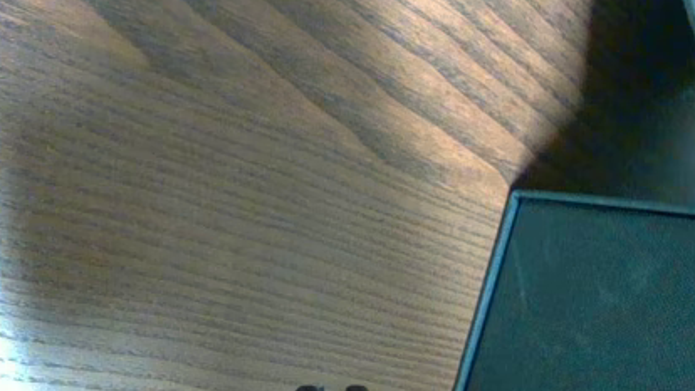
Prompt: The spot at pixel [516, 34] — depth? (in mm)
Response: 208

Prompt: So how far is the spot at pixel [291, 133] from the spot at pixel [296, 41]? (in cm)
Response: 2.7

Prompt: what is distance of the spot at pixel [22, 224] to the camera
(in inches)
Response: 5.0

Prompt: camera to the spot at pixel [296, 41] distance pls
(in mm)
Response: 161

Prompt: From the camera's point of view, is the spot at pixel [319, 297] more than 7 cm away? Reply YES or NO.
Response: YES

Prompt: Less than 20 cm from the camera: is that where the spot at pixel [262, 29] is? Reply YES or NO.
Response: YES

